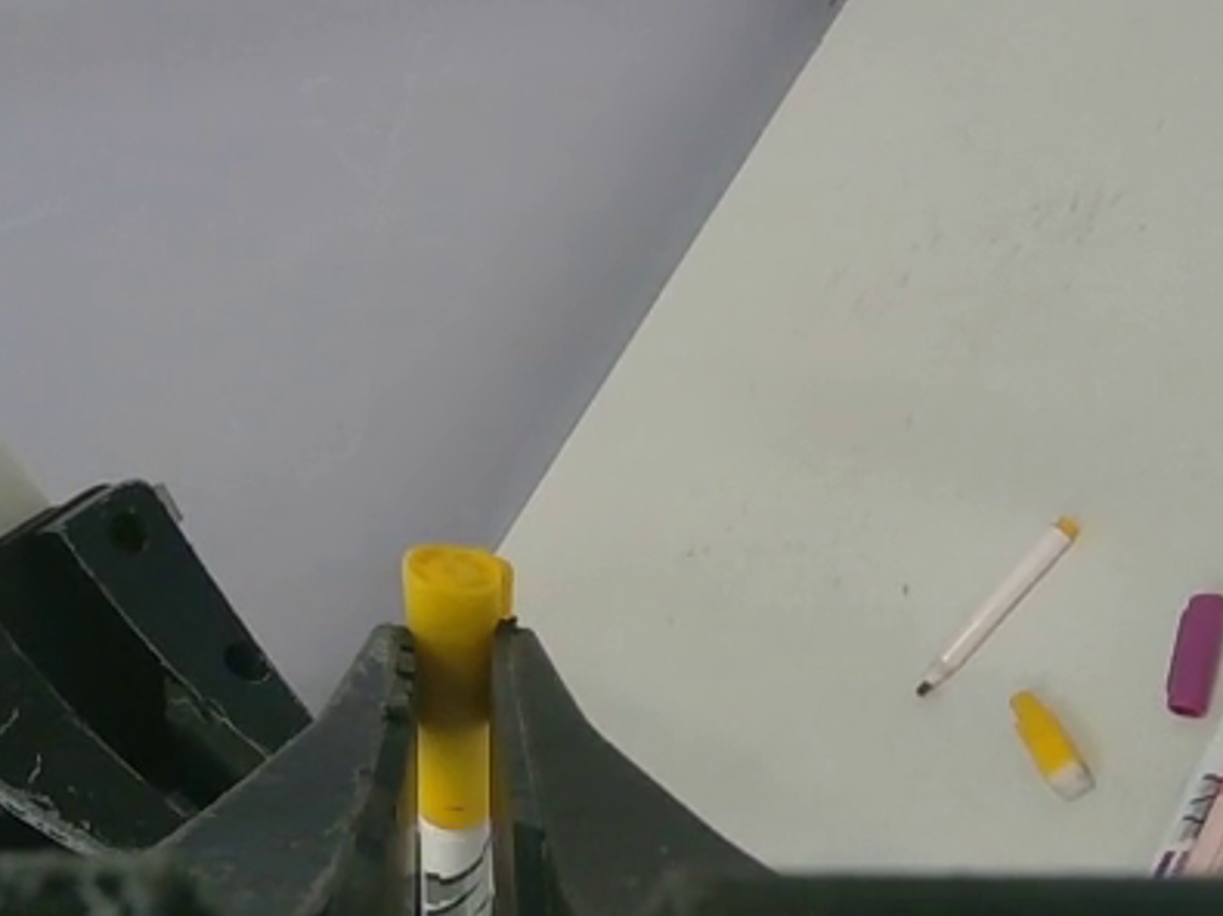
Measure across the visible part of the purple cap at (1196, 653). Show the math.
True span ≈ 4.4 cm
Endpoints: (1182, 716), (1211, 593)
Span in the image = √((1211 − 1182)² + (716 − 593)²) = 126 px
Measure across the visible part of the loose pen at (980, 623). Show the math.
True span ≈ 9.0 cm
Endpoints: (917, 694), (1075, 520)
Span in the image = √((1075 − 917)² + (694 − 520)²) = 235 px
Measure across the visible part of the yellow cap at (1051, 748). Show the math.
True span ≈ 3.9 cm
Endpoints: (1021, 695), (1078, 795)
Span in the image = √((1078 − 1021)² + (795 − 695)²) = 115 px
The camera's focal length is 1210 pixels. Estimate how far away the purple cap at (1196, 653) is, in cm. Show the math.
Depth = focal length × true span / span in the image = 1210 × 4.4 / 126 = 42.3 cm
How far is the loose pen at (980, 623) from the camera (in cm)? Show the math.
Depth = focal length × true span / span in the image = 1210 × 9.0 / 235 = 46.3 cm
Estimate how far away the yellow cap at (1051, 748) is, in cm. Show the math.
Depth = focal length × true span / span in the image = 1210 × 3.9 / 115 = 41.0 cm
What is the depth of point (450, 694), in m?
0.146
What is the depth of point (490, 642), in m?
0.142
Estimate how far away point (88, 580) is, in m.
0.218
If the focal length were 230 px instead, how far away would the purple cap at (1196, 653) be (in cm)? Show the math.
Depth = focal length × true span / span in the image = 230 × 4.4 / 126 = 8.0 cm
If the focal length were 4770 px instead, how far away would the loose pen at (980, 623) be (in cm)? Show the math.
Depth = focal length × true span / span in the image = 4770 × 9.0 / 235 = 182.7 cm
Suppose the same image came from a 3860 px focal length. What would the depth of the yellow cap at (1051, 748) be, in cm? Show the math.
Depth = focal length × true span / span in the image = 3860 × 3.9 / 115 = 130.9 cm
